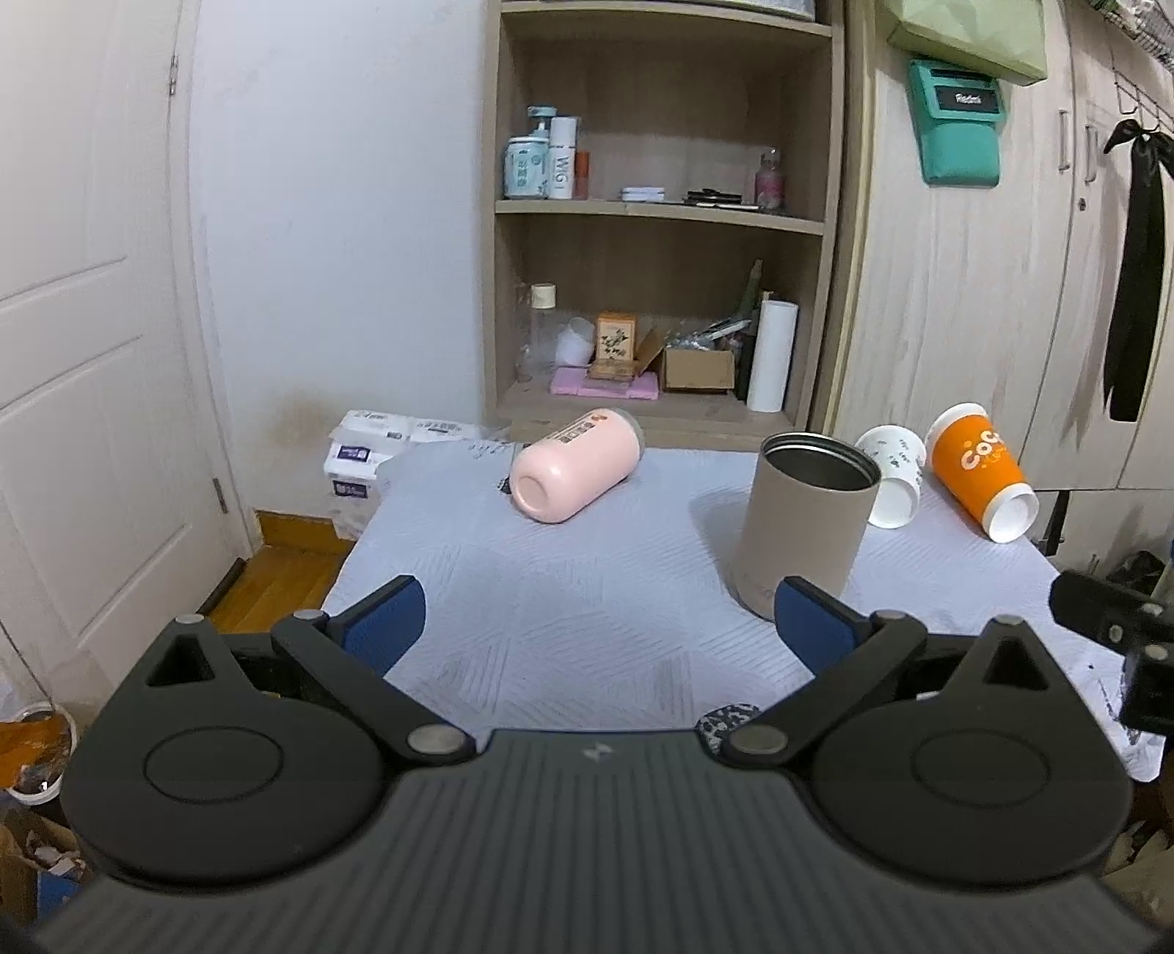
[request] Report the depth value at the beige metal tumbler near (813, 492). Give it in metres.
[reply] Approximately 0.275 metres
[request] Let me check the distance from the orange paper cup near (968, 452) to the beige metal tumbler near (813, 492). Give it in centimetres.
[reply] Approximately 29.6 centimetres
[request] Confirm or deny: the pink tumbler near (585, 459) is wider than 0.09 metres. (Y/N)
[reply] N
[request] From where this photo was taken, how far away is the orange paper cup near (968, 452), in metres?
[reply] Approximately 0.439 metres
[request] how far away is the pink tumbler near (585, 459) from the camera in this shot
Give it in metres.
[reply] Approximately 0.408 metres
